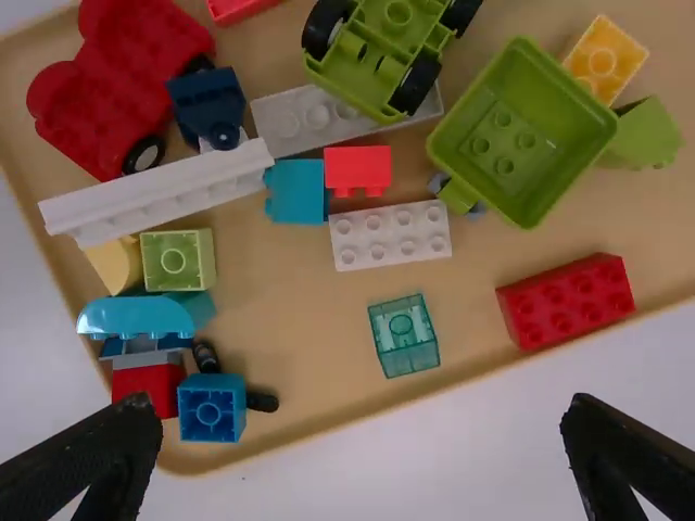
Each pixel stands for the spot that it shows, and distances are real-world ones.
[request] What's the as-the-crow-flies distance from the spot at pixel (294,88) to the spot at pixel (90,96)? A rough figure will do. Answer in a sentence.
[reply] distance from the spot at pixel (294,88) to the spot at pixel (90,96) is roughly 0.10 m
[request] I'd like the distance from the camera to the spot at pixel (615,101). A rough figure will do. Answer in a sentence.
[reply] The spot at pixel (615,101) lies at roughly 0.23 m from the camera.
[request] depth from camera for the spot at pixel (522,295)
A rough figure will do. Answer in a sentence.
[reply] As far as I can tell, the spot at pixel (522,295) is 0.22 m from the camera.
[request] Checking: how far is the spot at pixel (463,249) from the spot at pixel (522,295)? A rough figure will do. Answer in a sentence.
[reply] From the spot at pixel (463,249) to the spot at pixel (522,295) it is 0.04 m.
